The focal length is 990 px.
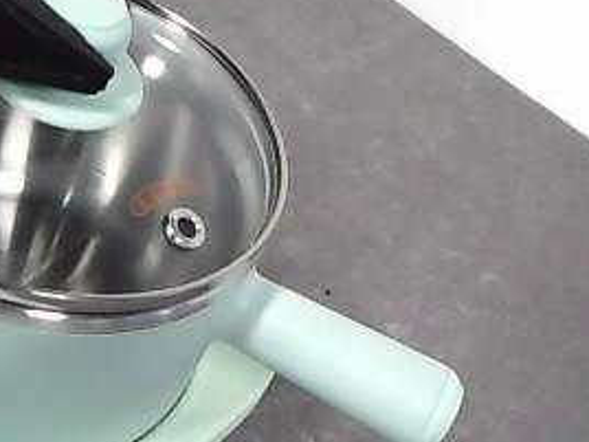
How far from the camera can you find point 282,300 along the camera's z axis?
334 millimetres

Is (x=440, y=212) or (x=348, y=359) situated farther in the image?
(x=440, y=212)

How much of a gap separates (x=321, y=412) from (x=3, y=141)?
217mm

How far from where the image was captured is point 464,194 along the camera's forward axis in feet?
2.066

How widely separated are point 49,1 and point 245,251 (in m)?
0.092

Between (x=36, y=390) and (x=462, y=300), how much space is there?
317 mm

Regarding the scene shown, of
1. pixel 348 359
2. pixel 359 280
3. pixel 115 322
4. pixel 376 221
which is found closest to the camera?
pixel 115 322

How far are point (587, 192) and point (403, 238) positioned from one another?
0.168 meters

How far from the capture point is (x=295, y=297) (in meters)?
0.337

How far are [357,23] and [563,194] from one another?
0.188 m

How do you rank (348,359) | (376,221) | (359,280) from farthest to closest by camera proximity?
(376,221)
(359,280)
(348,359)

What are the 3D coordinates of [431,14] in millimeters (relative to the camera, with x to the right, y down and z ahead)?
(99, -150, 762)

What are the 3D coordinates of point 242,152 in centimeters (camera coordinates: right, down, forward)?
(-1.7, -2.3, 33.4)

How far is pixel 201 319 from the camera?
0.998 feet

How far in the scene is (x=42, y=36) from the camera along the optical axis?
0.898ft

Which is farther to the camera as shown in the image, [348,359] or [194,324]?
[348,359]

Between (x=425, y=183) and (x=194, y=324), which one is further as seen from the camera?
(x=425, y=183)

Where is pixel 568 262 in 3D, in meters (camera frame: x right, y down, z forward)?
(0.165, 0.026, 0.619)

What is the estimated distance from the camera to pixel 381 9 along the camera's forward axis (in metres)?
0.755

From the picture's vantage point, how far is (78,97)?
0.985 ft

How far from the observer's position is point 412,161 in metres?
0.634

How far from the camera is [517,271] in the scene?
1.954 feet

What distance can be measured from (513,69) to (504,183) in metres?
0.124
